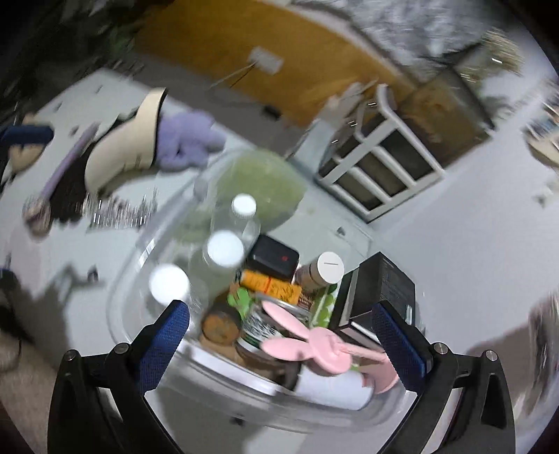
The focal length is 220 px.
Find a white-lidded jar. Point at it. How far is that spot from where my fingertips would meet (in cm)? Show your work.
Where the fingertips would meet: at (282, 298), depth: about 12.9 cm
White-lidded jar: at (327, 270), depth: about 31.4 cm
Forward = object depth - fingertip depth = 31.4 - 12.9 = 18.5 cm
Right of the fingertips: about 6.8 cm
Down from the fingertips: about 1.0 cm
Distance = sqrt(forward^2 + right^2 + down^2) = sqrt(18.5^2 + 6.8^2 + 1.0^2) = 19.7 cm
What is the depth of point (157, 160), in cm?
35.7
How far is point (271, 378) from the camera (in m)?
0.274
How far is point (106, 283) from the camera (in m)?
0.277
